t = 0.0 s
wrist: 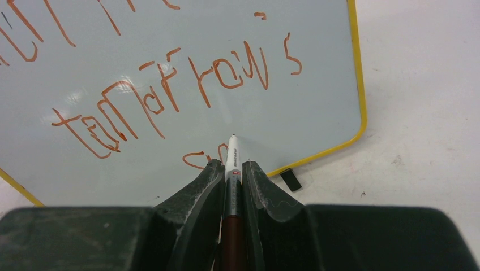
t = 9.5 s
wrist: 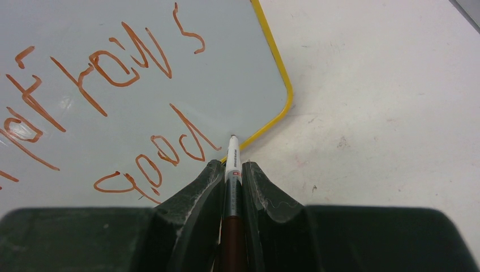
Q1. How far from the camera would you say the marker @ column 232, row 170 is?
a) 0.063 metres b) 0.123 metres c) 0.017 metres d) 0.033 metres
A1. b) 0.123 metres

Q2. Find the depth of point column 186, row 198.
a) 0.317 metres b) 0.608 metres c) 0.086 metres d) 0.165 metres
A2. c) 0.086 metres

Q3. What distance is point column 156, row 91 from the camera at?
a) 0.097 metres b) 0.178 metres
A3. b) 0.178 metres

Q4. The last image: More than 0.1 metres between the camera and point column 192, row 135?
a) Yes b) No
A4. a) Yes

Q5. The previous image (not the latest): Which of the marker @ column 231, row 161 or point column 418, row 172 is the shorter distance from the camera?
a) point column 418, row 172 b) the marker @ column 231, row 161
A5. b) the marker @ column 231, row 161

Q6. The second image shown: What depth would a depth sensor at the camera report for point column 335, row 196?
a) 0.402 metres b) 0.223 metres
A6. b) 0.223 metres

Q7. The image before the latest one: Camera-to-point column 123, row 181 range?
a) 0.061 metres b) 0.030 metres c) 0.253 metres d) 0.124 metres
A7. c) 0.253 metres

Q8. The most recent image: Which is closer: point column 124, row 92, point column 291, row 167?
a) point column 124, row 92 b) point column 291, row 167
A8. a) point column 124, row 92

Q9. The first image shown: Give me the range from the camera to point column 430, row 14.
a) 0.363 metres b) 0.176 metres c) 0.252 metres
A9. a) 0.363 metres

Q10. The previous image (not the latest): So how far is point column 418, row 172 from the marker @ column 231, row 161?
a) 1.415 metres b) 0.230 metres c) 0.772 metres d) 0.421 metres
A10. b) 0.230 metres

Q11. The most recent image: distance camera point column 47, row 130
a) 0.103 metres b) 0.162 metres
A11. b) 0.162 metres

